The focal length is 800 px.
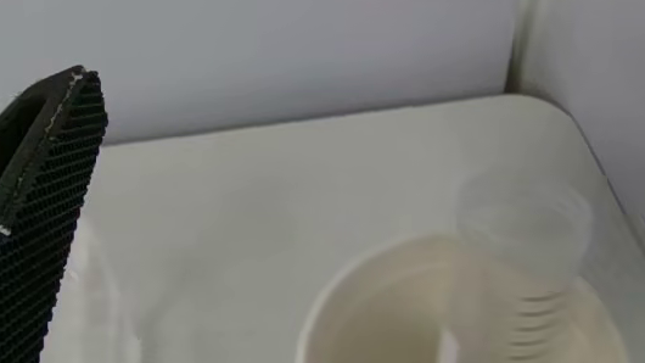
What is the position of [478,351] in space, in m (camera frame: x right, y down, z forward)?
(0.039, 0.042, 0.199)

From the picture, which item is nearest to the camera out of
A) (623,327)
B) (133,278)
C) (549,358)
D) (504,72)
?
(549,358)

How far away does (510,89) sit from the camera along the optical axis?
39.5 centimetres

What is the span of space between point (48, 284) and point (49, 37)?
9.56 inches

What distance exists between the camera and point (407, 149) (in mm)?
348

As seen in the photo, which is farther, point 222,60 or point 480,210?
point 222,60

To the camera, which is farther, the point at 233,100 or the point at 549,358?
the point at 233,100

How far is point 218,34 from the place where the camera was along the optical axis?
33.7cm

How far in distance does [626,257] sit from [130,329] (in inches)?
7.46

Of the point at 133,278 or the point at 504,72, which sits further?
the point at 504,72

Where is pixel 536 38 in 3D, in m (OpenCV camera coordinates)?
(0.101, -0.068, 0.367)

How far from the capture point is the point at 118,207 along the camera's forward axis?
333 mm

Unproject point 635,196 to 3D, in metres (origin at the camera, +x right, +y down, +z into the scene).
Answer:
(0.123, 0.006, 0.309)

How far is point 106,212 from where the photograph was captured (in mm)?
332

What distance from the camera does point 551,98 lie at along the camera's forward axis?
0.371 meters

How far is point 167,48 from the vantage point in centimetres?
33.8

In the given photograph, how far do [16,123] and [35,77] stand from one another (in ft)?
0.806

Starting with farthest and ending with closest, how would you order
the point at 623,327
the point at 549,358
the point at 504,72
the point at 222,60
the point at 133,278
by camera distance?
the point at 504,72
the point at 222,60
the point at 133,278
the point at 623,327
the point at 549,358

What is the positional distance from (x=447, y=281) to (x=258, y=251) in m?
0.121

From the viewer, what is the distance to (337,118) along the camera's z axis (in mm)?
362

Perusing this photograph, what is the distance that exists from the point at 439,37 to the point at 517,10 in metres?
0.038

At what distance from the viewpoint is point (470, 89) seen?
0.389 meters

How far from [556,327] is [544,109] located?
0.188 meters
